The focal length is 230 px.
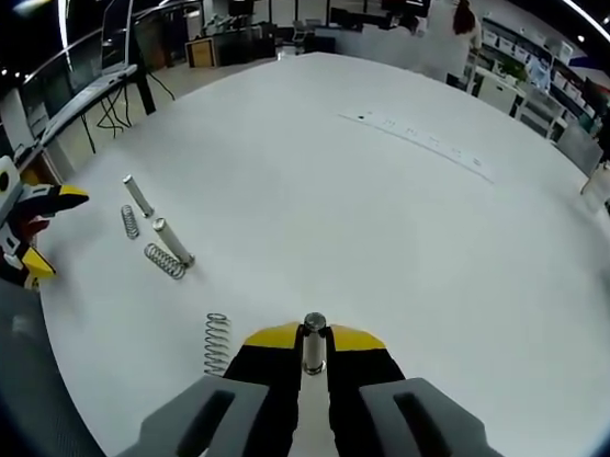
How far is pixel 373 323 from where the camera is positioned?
0.163m

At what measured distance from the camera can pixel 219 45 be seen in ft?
10.974

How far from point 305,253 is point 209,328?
0.104m

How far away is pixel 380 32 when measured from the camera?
756 millimetres

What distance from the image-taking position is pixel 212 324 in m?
0.162

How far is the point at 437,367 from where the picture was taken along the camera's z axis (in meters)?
0.135

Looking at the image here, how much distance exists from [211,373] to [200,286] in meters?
0.075

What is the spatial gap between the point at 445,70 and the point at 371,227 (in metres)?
1.161

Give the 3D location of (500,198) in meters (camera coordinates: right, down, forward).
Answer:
(0.288, -0.042, 0.250)

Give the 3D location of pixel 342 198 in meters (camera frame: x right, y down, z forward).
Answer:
(0.040, -0.032, 0.244)

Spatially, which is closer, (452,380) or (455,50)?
(452,380)

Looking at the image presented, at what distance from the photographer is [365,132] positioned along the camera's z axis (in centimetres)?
33.7

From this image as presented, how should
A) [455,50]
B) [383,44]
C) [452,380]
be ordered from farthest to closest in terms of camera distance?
1. [455,50]
2. [383,44]
3. [452,380]

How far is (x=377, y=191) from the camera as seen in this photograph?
0.827 ft

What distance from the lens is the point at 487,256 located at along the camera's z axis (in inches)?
7.63

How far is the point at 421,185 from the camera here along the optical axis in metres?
0.259

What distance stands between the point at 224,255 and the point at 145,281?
0.288ft

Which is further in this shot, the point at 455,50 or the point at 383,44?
the point at 455,50

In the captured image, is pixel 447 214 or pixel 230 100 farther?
pixel 230 100

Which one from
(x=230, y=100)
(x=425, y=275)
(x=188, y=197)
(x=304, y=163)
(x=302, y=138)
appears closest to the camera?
(x=425, y=275)

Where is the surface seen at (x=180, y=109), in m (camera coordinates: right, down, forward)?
(-0.296, -0.280, 0.439)

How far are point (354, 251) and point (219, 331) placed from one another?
133mm

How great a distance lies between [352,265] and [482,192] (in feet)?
0.766
